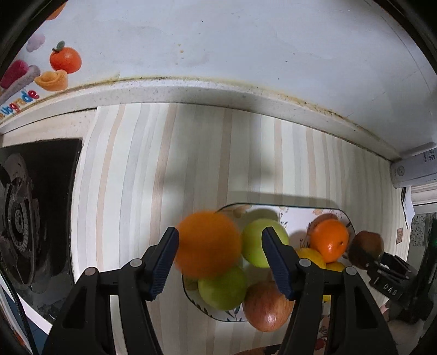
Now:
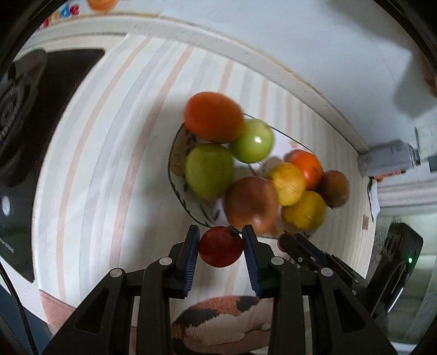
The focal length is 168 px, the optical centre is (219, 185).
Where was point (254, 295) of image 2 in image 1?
[279, 343]
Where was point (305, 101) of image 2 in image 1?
[329, 131]
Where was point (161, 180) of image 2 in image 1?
[182, 286]
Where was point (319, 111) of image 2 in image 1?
[346, 137]
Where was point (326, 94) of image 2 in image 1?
[351, 117]
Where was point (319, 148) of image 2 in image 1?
[349, 187]
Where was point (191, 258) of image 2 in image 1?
on the gripper
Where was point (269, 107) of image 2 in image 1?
[286, 163]
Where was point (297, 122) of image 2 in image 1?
[322, 167]
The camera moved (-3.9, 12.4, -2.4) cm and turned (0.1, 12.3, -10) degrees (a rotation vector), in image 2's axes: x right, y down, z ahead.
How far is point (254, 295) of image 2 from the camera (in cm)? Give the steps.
In image 1: (279, 343)
Lens distortion: too large to triangulate
Depth ≈ 22.5 cm
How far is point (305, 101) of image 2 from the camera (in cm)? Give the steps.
In image 1: (329, 131)
Lens distortion: too large to triangulate
Depth ≈ 31.5 cm
